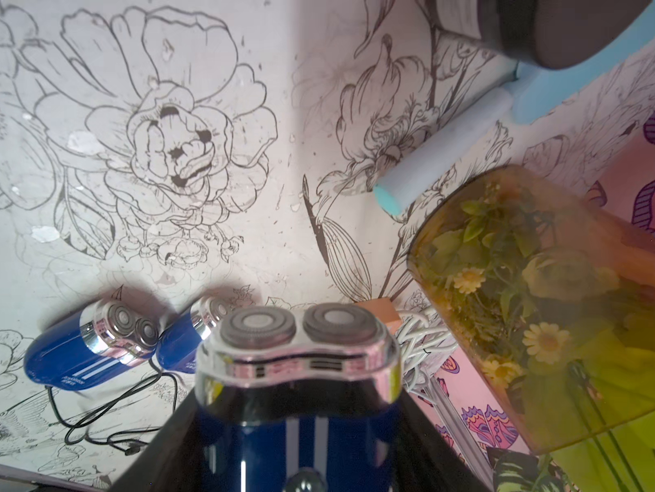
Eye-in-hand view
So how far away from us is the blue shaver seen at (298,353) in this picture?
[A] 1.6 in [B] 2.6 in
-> B
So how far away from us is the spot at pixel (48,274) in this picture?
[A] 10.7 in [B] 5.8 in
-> B
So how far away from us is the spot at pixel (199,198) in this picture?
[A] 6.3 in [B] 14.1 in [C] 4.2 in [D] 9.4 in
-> A
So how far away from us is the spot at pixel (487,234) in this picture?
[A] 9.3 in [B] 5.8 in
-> A
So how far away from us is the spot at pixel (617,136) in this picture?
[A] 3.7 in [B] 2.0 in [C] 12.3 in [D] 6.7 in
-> C
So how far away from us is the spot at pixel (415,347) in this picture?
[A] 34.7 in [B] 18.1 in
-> B
